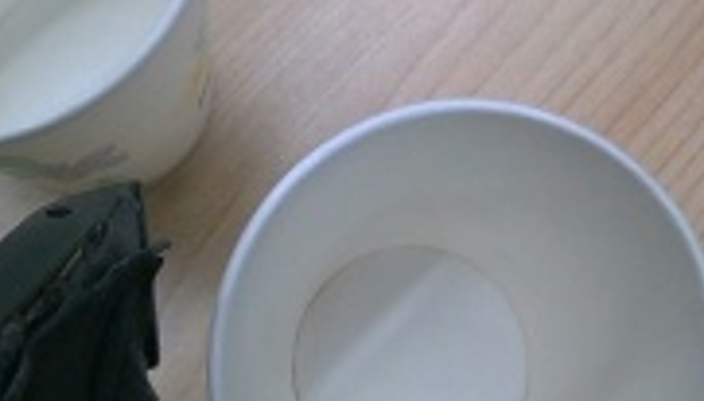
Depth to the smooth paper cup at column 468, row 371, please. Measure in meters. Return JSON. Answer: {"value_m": 0.192}
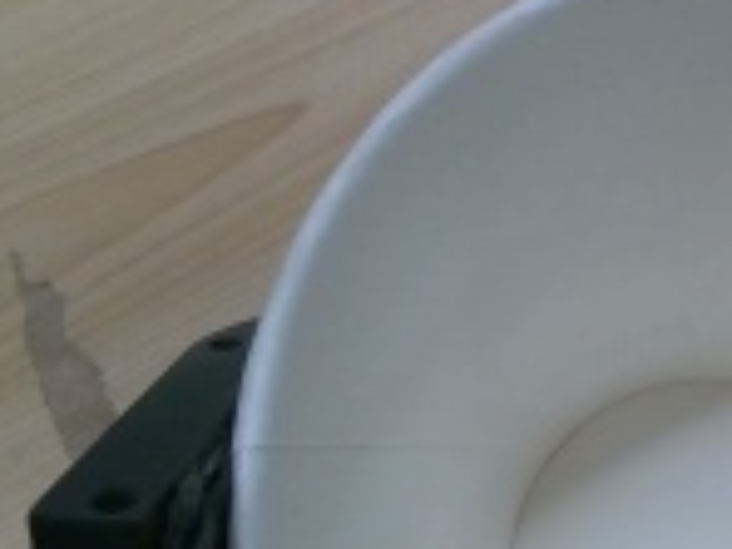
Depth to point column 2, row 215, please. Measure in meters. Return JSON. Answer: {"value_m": 0.194}
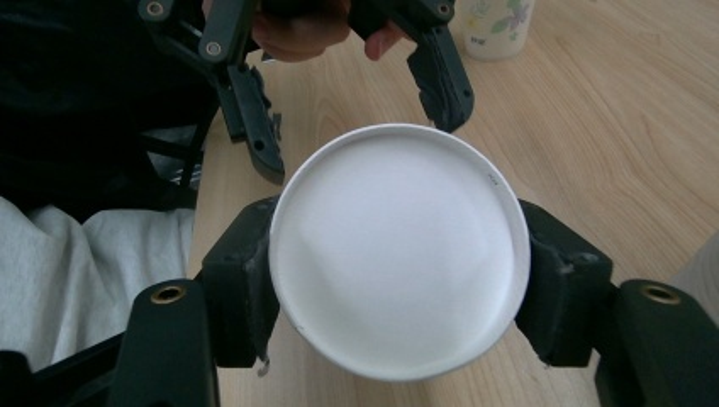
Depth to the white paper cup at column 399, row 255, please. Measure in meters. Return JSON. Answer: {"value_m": 0.079}
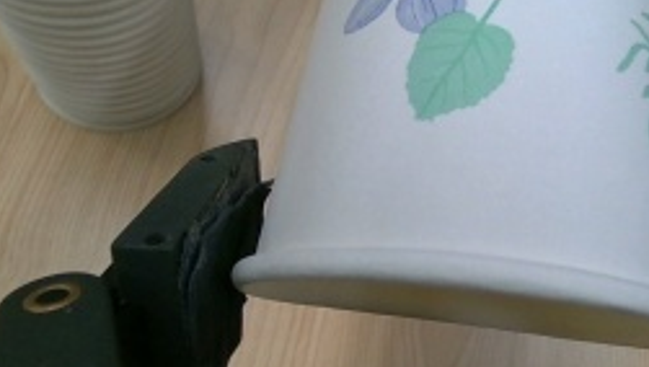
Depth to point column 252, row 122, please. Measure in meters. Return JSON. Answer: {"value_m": 0.269}
